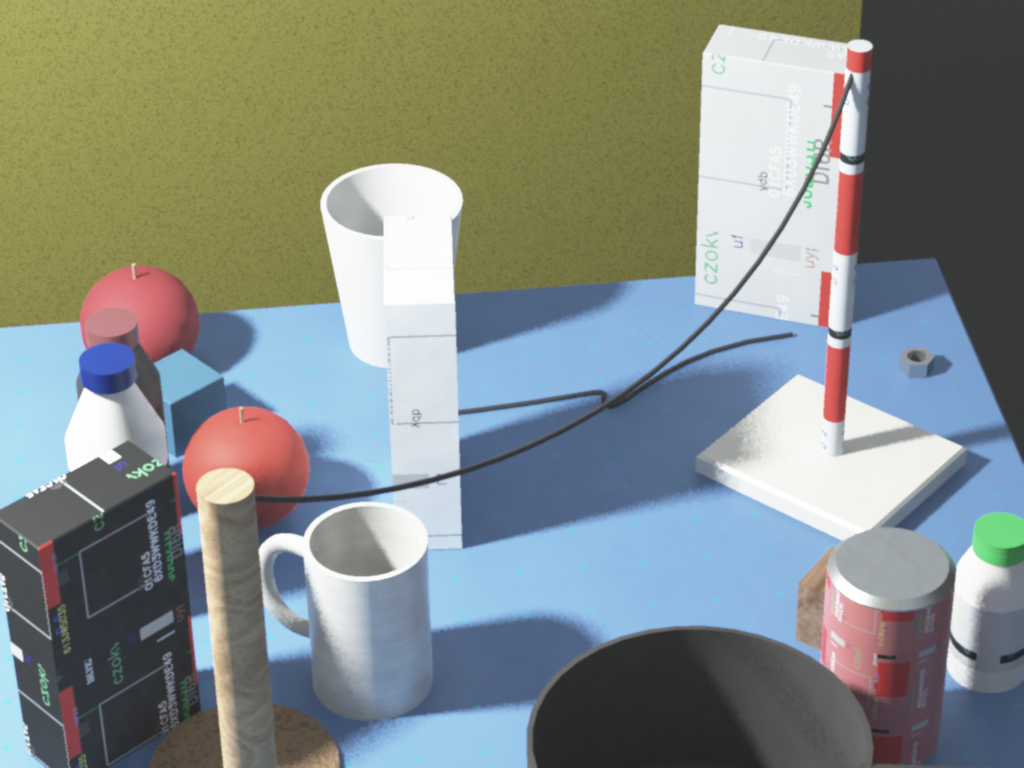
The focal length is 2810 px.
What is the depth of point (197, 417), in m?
1.72
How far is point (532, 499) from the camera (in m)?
1.69
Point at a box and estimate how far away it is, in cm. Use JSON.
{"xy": [99, 610], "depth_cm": 144.5}
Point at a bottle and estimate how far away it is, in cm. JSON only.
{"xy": [990, 608], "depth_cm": 150.9}
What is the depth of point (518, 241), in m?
2.19
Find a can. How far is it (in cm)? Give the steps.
Location: (891, 635)
Opposite edges: (822, 639), (947, 652)
Apparent size = sqrt((947 - 822)^2 + (652 - 639)^2) = 126 px
Real size: about 6.5 cm
Distance from the camera = focal length * real size / apparent size = 2810 * 6.5 / 126 = 145.0 cm
